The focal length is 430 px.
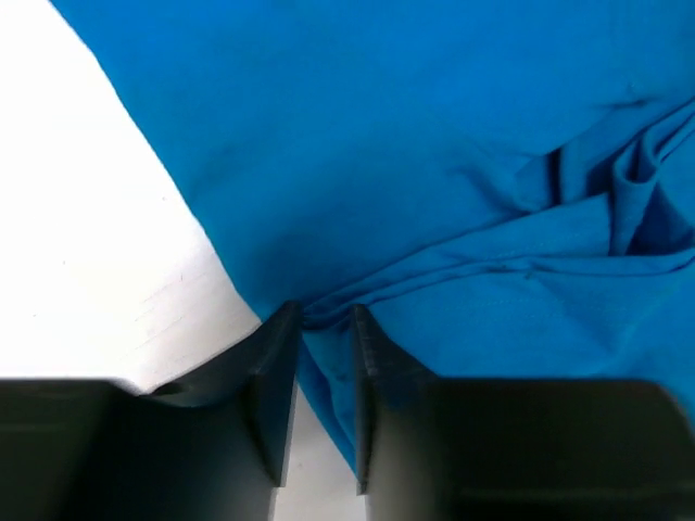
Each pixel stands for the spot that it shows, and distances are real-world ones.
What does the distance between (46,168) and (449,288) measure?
5.76 inches

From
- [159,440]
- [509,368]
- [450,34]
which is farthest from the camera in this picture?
[509,368]

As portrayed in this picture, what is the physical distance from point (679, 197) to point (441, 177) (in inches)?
3.89

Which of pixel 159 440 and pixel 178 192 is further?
pixel 178 192

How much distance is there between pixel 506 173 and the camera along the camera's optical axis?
151mm

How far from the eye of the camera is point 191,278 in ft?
0.515

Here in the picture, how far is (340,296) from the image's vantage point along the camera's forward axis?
0.532 ft

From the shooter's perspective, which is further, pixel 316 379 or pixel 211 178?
pixel 316 379

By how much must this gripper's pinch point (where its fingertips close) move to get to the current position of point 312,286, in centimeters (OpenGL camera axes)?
(-0.5, 0.9, -1.2)

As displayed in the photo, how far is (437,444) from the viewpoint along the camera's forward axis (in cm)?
4.7

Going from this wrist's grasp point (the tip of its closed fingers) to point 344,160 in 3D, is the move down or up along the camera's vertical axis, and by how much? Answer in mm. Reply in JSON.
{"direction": "up", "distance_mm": 53}

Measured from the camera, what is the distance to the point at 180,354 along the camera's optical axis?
0.536 ft

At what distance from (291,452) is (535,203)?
142 mm

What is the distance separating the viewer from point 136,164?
14.5cm

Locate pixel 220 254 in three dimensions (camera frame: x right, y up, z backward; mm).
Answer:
(-43, 4, -155)

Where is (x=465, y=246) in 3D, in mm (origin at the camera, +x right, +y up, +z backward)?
(47, 7, -161)

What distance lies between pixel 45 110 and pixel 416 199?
12.8 centimetres

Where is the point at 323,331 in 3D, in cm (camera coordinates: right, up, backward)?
(-0.6, -2.5, -16.1)

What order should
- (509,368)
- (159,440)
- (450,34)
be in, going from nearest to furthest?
(159,440) → (450,34) → (509,368)

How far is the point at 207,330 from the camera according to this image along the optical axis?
0.534 feet

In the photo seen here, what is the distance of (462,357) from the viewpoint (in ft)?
0.545

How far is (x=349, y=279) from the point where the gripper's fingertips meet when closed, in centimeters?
1.9

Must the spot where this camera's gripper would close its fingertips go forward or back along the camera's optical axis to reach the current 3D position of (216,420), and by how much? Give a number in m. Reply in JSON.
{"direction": "back", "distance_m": 0.077}

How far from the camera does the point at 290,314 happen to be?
0.483 ft

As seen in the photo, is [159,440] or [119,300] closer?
[159,440]

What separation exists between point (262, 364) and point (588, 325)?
0.122 meters

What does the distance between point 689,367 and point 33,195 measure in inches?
10.12
